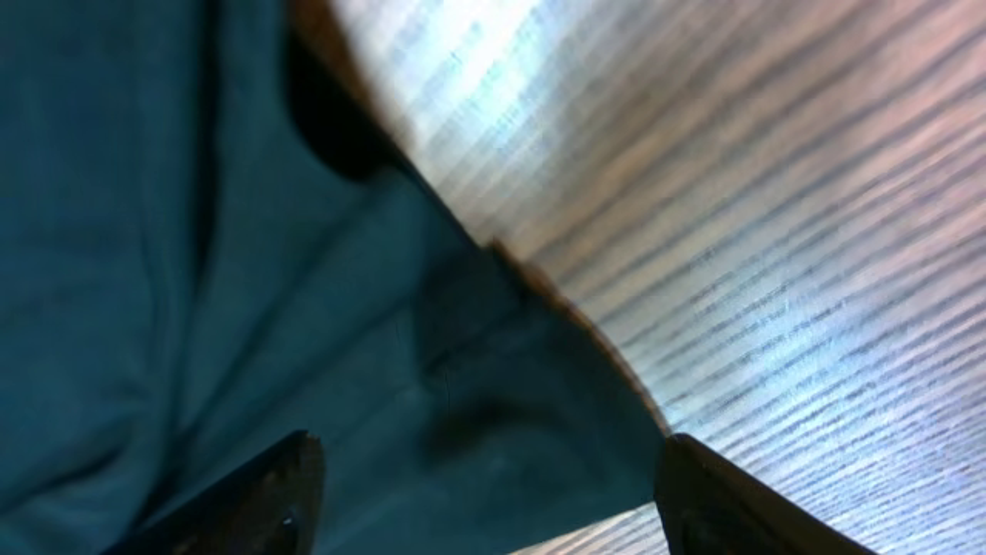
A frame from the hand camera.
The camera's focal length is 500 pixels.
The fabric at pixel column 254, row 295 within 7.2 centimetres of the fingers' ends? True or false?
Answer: false
